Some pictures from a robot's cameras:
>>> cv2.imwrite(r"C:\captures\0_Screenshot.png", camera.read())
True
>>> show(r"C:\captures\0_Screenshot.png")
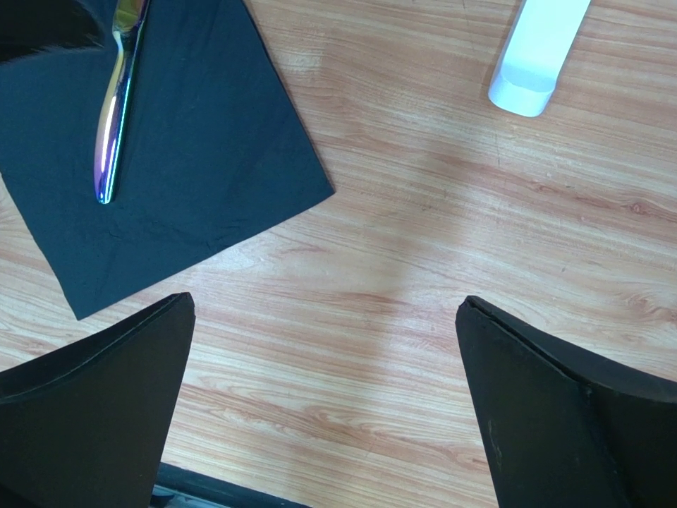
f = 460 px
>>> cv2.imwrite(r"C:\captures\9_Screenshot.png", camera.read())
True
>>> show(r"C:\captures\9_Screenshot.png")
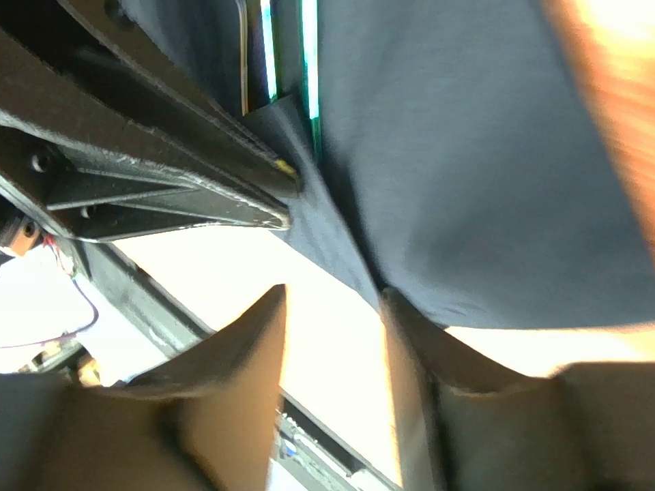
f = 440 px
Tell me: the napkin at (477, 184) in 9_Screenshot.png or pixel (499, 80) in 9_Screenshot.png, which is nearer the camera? Pixel (499, 80) in 9_Screenshot.png
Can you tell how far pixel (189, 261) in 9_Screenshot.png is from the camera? Roughly 31.1 cm
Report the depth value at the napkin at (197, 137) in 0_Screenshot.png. Roughly 27.7 cm
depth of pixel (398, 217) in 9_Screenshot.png Roughly 15.6 cm
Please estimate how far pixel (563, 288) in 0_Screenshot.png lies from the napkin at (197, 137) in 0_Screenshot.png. Roughly 24.1 cm
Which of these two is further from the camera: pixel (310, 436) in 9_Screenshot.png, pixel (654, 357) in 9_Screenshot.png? Pixel (310, 436) in 9_Screenshot.png
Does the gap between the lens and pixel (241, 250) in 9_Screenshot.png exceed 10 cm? Yep
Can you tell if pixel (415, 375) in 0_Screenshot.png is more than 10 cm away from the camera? Yep
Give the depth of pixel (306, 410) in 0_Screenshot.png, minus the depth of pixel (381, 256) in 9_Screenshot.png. 13.6 cm
